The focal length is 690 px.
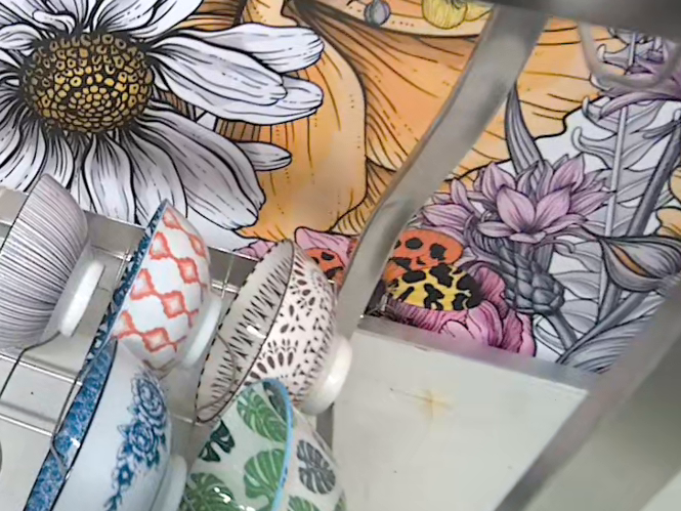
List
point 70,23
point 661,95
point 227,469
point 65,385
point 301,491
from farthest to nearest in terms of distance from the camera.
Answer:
1. point 661,95
2. point 70,23
3. point 65,385
4. point 227,469
5. point 301,491

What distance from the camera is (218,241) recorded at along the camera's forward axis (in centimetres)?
58.1

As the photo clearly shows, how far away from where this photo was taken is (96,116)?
0.508 m

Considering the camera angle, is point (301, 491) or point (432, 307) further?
point (432, 307)

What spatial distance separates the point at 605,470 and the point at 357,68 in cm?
35.9

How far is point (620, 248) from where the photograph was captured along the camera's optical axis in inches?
23.67

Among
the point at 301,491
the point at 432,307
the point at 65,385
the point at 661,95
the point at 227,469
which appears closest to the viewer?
the point at 301,491

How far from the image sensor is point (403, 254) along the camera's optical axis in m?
0.597

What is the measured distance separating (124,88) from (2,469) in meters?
0.272

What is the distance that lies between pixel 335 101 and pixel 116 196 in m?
0.185

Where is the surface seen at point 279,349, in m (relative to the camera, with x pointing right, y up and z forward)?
(-0.033, -0.046, 0.368)

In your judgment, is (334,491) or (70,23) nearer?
(334,491)

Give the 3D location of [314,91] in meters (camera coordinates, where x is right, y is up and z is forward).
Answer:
(-0.022, 0.107, 0.512)

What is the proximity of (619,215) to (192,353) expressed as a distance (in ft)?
1.091

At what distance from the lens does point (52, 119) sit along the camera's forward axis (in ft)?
1.666

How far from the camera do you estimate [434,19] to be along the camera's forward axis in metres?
0.492

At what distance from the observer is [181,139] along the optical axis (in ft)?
1.724

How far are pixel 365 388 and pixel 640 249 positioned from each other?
0.216 m

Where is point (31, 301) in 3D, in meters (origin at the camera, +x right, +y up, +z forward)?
(-0.170, -0.025, 0.358)

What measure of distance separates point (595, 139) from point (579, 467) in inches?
15.33

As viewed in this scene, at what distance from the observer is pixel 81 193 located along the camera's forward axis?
54.9 cm

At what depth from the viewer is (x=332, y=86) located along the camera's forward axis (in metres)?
0.512

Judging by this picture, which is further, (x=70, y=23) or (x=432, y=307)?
(x=432, y=307)
